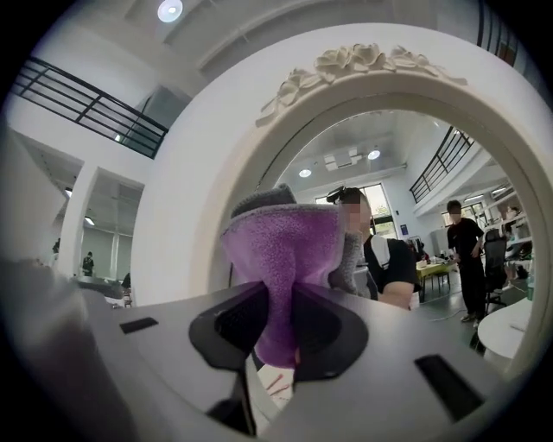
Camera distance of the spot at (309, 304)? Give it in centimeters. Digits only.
7.6
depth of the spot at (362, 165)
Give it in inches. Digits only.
183.0
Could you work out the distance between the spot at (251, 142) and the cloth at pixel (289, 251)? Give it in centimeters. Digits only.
12.9
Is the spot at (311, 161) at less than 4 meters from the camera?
No
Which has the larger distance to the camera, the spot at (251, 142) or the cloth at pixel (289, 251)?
spot at (251, 142)
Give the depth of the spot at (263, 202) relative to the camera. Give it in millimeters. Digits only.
112
